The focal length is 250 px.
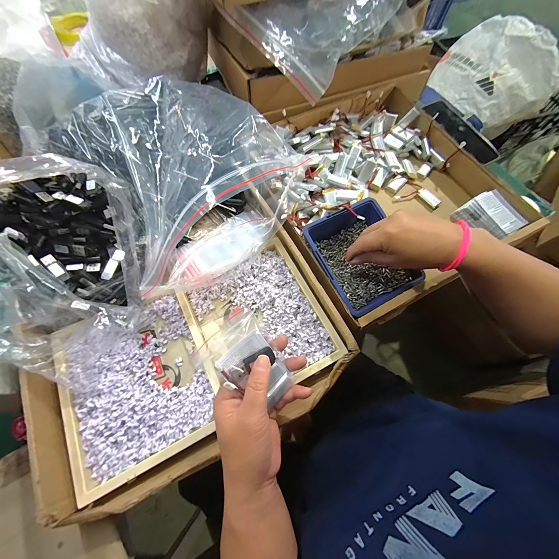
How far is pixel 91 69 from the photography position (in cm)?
45.0

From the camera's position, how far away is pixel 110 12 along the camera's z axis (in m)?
0.373

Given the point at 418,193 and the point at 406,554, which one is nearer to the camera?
the point at 406,554

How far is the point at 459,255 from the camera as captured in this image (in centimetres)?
26.0

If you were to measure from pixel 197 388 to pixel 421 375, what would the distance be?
103.5cm

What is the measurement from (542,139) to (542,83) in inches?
23.03

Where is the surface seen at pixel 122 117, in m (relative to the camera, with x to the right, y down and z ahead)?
(-0.221, -0.228, 0.358)

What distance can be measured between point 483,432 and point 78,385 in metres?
0.406

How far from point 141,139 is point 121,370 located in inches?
12.28

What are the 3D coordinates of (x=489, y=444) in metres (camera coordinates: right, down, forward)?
(0.158, 0.124, 0.192)

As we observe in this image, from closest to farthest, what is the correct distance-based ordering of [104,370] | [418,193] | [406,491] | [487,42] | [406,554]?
[406,554] < [406,491] < [104,370] < [418,193] < [487,42]

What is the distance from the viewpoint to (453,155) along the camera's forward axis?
44.7 centimetres

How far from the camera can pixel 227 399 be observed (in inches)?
9.30

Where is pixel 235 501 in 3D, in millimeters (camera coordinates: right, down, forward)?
(-36, 181, 208)

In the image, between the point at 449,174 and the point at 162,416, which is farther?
the point at 449,174

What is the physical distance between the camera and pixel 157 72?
433mm

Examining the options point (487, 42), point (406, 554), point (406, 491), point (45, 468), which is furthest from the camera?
point (487, 42)

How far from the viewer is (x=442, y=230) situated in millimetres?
273

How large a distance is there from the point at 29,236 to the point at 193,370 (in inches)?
9.99

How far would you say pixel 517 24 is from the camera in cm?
83.0

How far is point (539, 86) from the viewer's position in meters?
0.867

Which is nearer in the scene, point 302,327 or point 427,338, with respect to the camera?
point 302,327

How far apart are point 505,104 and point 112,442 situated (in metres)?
1.425
